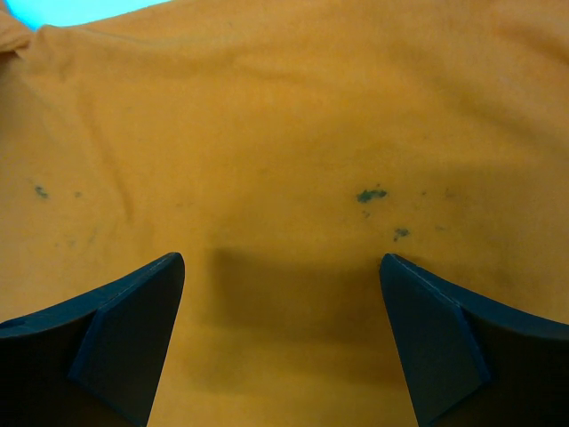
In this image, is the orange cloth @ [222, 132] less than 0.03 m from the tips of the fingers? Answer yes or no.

No

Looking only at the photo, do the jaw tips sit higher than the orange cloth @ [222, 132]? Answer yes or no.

No

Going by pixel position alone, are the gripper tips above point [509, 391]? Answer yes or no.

Yes

